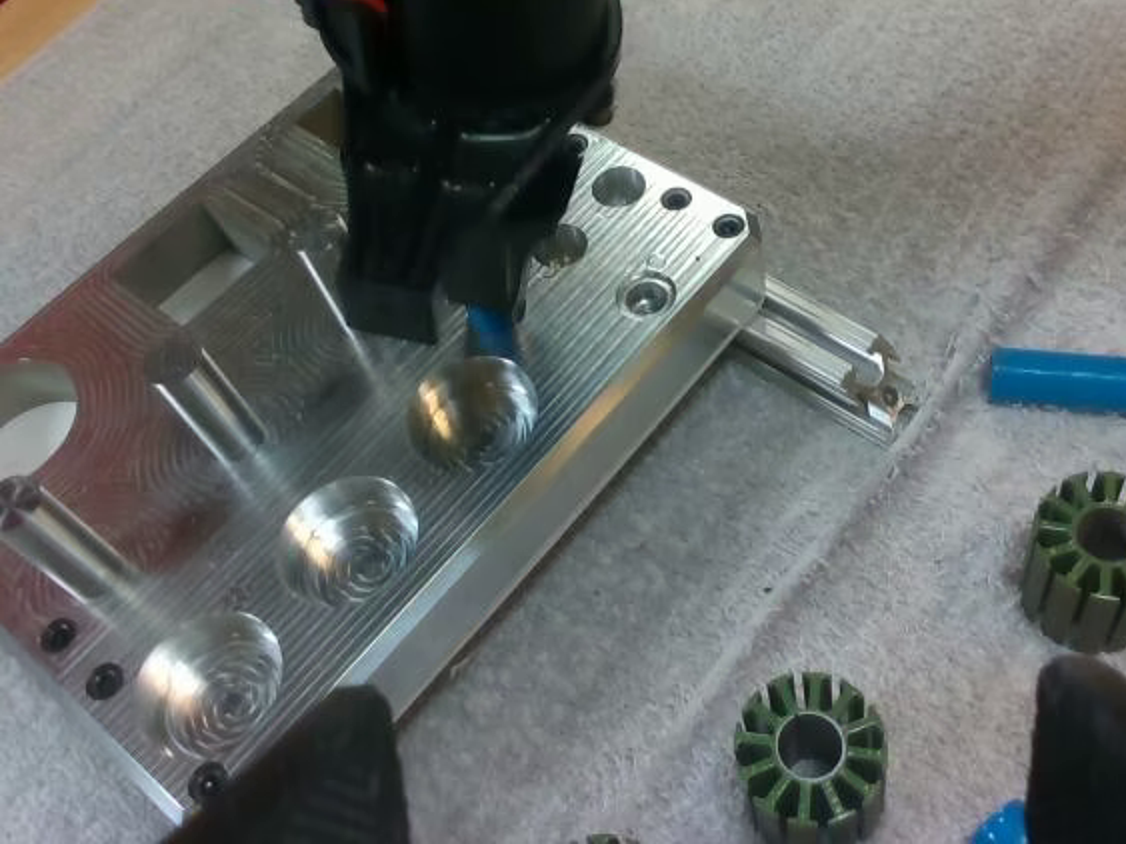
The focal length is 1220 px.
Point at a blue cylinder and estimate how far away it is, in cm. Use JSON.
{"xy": [1077, 383], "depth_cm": 40.1}
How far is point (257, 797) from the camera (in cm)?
7.8
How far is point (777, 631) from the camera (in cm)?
37.9
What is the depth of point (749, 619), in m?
0.382
